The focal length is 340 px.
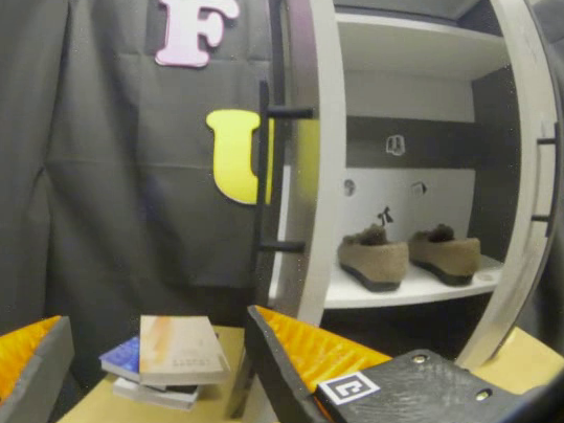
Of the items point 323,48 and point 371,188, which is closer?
point 323,48

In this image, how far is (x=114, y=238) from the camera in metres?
1.044

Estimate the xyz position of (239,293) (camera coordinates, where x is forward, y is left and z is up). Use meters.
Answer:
(1.233, 0.140, -0.350)

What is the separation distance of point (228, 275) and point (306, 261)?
977 millimetres

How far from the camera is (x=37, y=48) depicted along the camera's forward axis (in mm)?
760

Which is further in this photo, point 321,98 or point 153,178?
point 153,178

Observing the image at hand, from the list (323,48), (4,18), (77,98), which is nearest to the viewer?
(323,48)

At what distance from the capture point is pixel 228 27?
1.070m

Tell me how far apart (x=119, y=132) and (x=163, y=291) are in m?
0.675

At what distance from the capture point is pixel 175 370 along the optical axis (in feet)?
2.575

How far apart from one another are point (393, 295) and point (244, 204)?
26.94 inches

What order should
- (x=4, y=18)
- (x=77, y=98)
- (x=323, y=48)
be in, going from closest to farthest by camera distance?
(x=323, y=48) → (x=4, y=18) → (x=77, y=98)

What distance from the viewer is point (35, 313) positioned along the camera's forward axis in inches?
36.80

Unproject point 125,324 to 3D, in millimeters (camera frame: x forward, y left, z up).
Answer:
(1146, 554, -525)

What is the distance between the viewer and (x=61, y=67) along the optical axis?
2.916 feet

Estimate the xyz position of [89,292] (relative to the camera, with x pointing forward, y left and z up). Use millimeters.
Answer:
(1065, 669, -374)

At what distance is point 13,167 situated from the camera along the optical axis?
76.2 centimetres

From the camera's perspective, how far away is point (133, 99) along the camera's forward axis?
1.002 meters

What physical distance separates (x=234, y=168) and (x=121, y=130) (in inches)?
16.33

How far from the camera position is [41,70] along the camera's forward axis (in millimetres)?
797

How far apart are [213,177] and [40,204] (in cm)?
61.2

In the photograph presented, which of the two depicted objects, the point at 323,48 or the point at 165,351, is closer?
the point at 323,48

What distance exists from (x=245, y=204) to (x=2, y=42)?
987 millimetres
